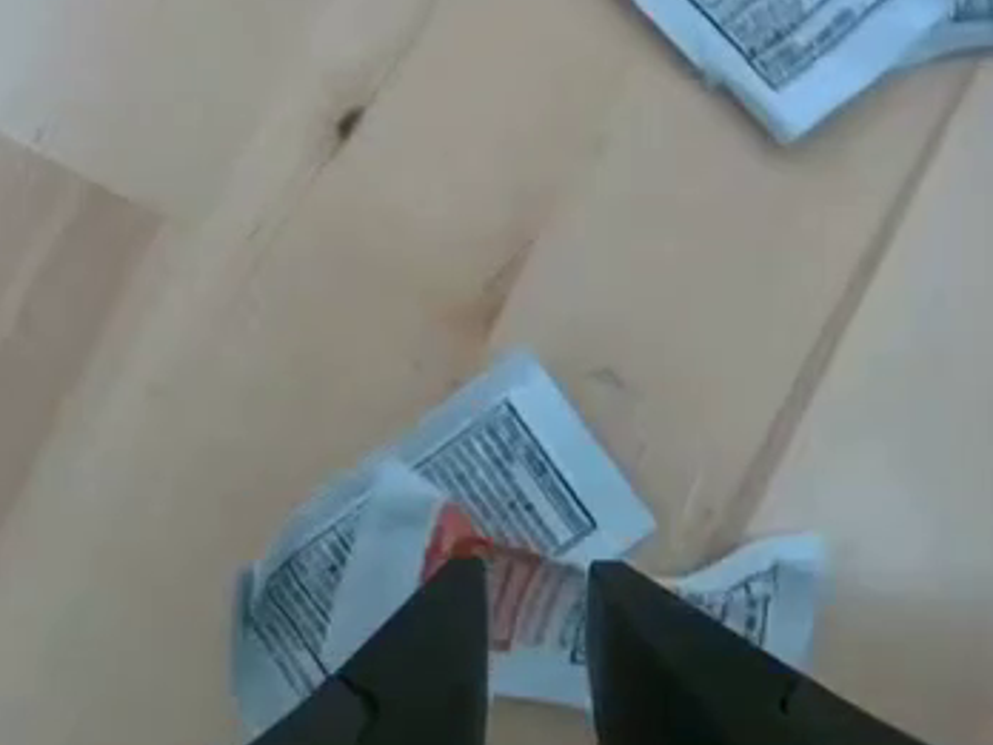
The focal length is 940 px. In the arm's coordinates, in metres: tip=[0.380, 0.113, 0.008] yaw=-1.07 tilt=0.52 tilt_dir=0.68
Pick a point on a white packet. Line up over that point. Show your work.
White packet: at (794, 9)
Spot straight below the gripper: (539, 592)
Offset right in the picture: about 0.035 m
Offset up in the picture: about 0.079 m
Picture right, in the arm's axes = (cos(yaw), sin(yaw)) = (cos(-1.07), sin(-1.07)) = (0.480, -0.877)
Picture up, in the arm's axes = (-sin(yaw), cos(yaw)) = (0.877, 0.480)
Move = offset right * picture right + offset up * picture up = 0.035 * (0.480, -0.877) + 0.079 * (0.877, 0.480) = (0.086, 0.007) m
Target = tip + move = (0.380, 0.113) + (0.086, 0.007) = (0.466, 0.120) m
Distance to move = sqrt(0.086^2 + 0.007^2) = 0.086 m
Lined up already (within 0.02 m)? 0.086 >= 0.02, so no
